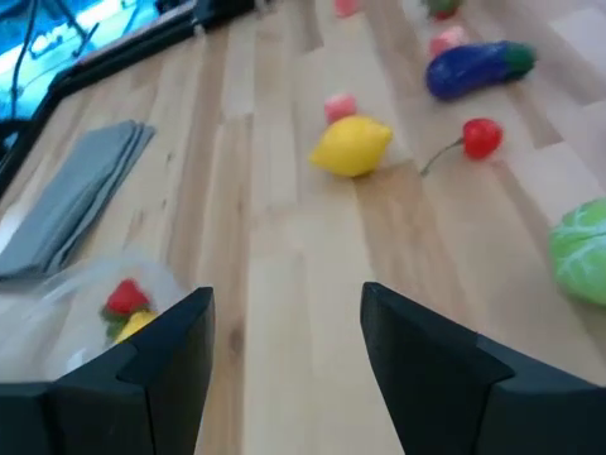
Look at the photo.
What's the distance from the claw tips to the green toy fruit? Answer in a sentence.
Measured at the fingertips, my distance to the green toy fruit is 16.2 centimeters.
